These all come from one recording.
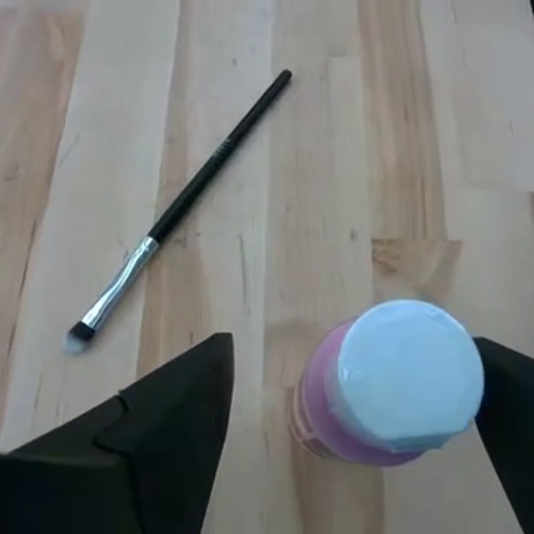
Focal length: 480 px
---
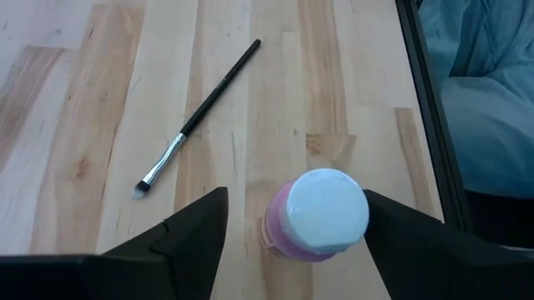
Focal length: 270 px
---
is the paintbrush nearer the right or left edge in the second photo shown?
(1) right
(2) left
2
